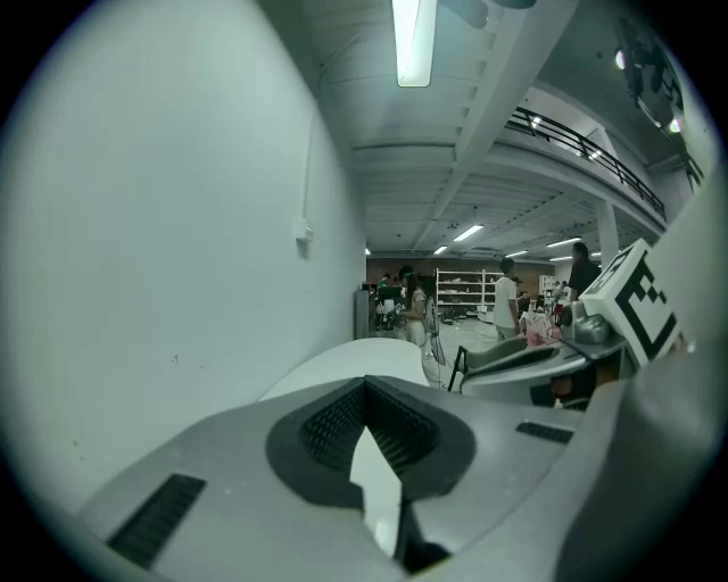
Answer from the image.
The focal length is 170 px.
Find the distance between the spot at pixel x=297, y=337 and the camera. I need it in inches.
27.5 inches.
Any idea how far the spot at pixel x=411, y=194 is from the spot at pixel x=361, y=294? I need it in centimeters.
201.8 centimeters.
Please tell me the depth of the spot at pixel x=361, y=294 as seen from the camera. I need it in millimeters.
1739 millimeters.
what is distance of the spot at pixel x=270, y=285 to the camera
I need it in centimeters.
52.8 centimeters.
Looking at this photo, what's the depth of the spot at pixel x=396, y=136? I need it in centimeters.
133.1 centimeters.
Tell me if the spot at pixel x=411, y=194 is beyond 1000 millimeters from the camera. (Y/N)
Y.
